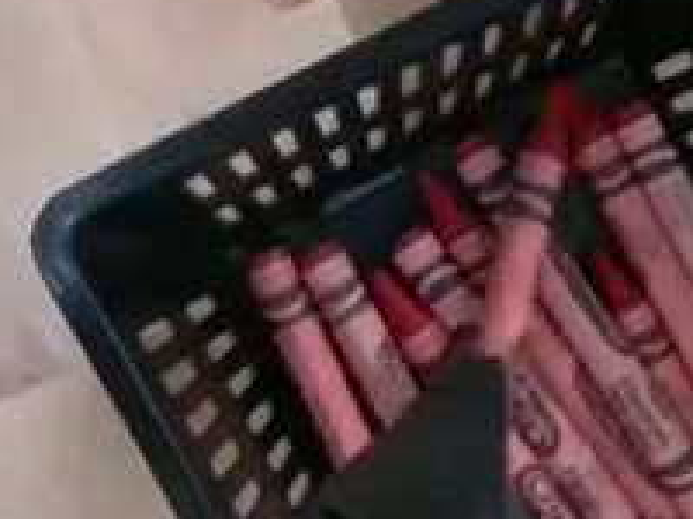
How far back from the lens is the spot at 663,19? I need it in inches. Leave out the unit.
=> 7.3
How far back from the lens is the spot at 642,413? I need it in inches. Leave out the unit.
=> 7.7
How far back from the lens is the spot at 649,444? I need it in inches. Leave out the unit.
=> 7.7
